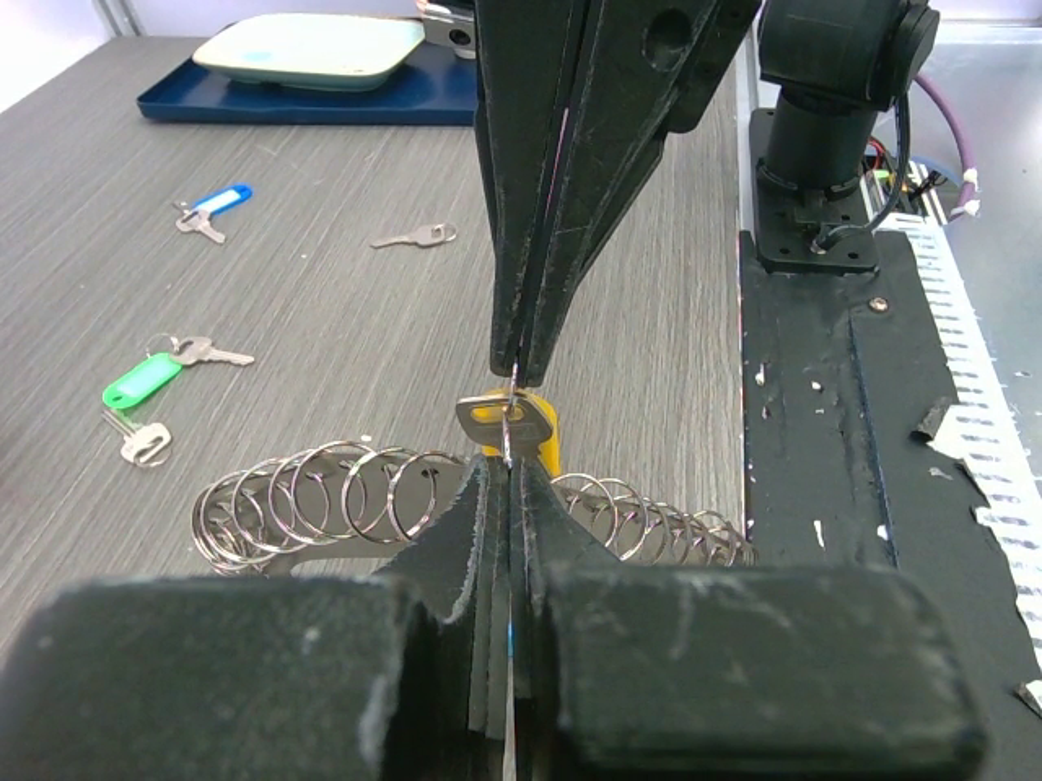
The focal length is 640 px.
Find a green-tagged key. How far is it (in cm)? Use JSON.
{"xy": [157, 370], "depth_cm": 36.8}
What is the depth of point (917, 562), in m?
0.267
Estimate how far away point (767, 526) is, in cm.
28.4
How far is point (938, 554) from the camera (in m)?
0.269
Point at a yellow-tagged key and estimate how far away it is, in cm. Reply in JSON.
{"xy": [533, 418], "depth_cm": 16.7}
